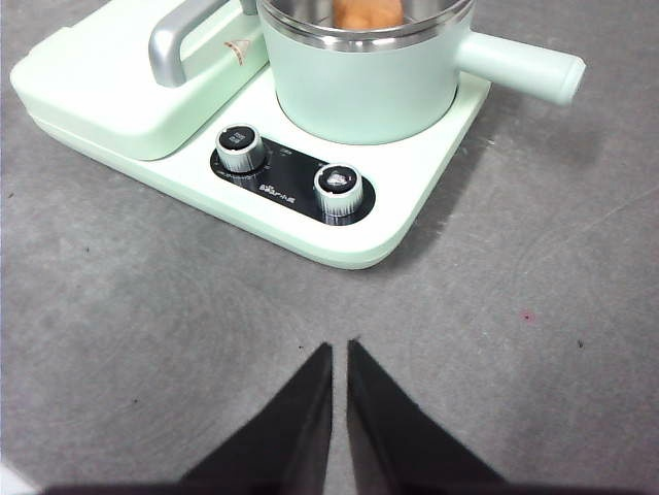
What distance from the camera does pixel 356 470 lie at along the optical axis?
0.103 m

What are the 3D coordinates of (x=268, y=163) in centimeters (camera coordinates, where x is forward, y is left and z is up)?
(35.2, 5.3, 6.2)

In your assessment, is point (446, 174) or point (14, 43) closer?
point (446, 174)

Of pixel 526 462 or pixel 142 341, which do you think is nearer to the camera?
pixel 526 462

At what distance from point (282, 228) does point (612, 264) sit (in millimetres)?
249

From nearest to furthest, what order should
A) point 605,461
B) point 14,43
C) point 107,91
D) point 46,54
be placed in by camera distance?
point 605,461 < point 107,91 < point 46,54 < point 14,43

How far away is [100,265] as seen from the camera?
0.376 metres

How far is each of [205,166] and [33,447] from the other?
22.0cm

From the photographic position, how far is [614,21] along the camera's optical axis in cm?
53.2

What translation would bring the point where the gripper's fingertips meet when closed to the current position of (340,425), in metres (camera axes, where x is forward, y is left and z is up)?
(0.173, -0.001, -0.085)

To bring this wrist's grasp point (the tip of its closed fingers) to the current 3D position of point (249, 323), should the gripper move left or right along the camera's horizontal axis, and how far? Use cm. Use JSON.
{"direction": "left", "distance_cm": 6.6}

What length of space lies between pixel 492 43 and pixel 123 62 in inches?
11.29

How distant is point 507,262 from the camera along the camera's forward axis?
36.0cm

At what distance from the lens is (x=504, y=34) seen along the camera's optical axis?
527mm

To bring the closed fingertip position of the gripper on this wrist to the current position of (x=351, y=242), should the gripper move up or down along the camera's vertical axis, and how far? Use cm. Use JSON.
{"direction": "up", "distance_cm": 3.2}

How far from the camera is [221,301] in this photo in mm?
352

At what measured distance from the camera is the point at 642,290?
1.117ft

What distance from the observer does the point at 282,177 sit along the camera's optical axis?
344mm

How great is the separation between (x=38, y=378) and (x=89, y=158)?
0.218 m

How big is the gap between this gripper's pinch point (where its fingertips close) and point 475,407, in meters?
0.210

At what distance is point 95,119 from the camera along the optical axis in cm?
34.9

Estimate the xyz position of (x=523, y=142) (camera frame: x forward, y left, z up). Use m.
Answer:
(0.430, -0.171, 0.095)

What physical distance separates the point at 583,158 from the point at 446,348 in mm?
226

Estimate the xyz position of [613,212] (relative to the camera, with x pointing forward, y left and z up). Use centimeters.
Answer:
(38.1, -22.4, 2.7)

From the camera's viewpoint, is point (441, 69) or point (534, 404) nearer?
point (534, 404)

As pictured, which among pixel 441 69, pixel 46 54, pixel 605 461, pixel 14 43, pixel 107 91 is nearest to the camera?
pixel 605 461

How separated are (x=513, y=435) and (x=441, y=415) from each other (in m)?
0.044
